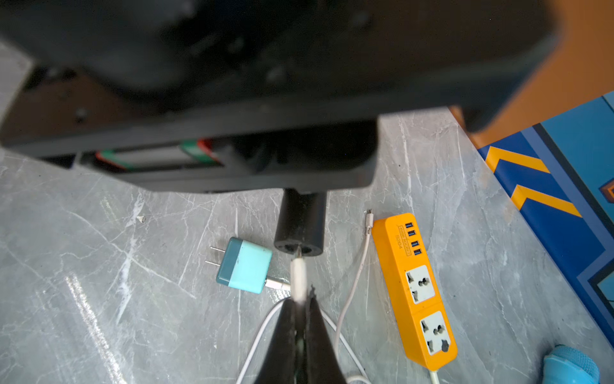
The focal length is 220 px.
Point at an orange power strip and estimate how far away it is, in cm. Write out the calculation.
Location: (427, 338)
Edges: (390, 300), (436, 285)
Size in pixels = √((436 - 390)² + (300 - 285)²) = 48 px
Physical size ≈ 5.7 cm
Depth = focal length × physical size / size in pixels = 220 × 5.7 / 48 = 26.1 cm
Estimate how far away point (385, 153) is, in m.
0.333
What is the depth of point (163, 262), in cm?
21.0
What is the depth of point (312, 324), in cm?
7.6
